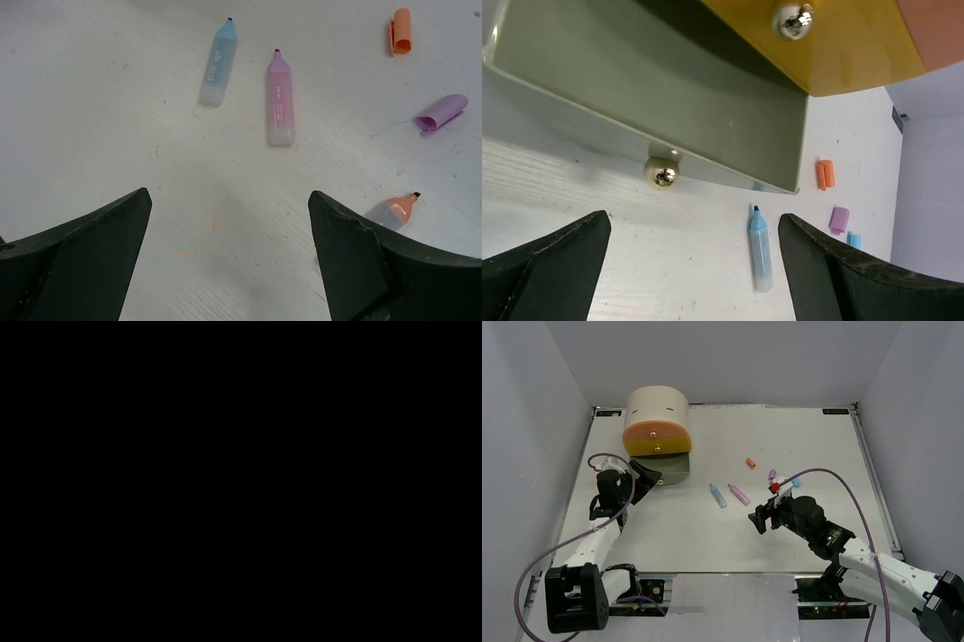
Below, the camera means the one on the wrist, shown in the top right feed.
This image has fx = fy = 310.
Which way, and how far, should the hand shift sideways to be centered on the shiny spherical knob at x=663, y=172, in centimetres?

Left: 2.0 cm

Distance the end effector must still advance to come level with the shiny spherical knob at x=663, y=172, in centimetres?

Roughly 4.6 cm

